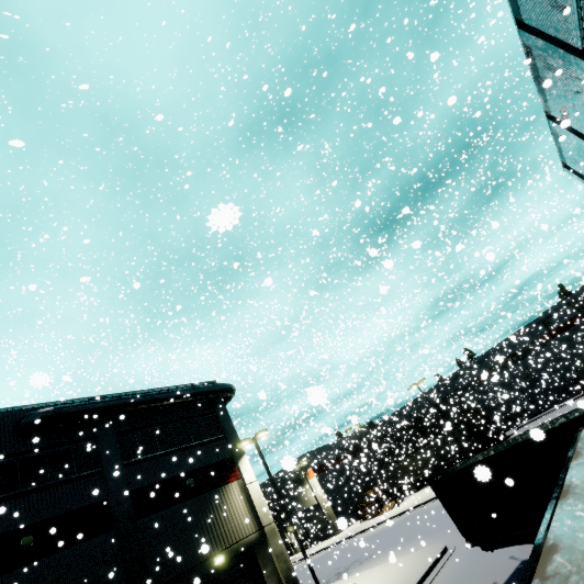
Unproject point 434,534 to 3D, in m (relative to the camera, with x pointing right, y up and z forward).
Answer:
(9.09, -15.77, 23.00)

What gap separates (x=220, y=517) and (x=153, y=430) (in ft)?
20.8

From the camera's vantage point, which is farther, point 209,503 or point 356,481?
point 356,481

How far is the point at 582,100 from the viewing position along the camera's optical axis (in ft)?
52.9

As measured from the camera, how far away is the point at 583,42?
12.6m

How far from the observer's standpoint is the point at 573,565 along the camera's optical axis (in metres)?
2.16

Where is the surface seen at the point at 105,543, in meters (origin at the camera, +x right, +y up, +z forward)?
(-8.70, -11.70, 15.36)

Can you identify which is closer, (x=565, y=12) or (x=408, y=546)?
(x=565, y=12)

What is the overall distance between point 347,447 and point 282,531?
16570mm

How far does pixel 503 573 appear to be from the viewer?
1303 cm

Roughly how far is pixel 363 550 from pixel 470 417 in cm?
2236

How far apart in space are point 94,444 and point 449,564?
18.6m

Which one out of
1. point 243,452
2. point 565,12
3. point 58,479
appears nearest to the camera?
point 565,12

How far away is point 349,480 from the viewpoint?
5466 centimetres

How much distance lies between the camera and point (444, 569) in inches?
645

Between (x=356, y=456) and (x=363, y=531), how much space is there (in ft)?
68.5

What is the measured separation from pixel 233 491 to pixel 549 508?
21.6m

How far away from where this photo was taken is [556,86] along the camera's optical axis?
1679 cm

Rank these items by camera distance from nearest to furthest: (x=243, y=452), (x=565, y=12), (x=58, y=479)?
(x=565, y=12)
(x=58, y=479)
(x=243, y=452)

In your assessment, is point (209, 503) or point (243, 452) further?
point (243, 452)

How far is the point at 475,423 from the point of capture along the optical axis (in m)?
48.0

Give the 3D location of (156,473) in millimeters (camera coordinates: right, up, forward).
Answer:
(-7699, -10207, 18895)

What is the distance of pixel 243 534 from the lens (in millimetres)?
19664
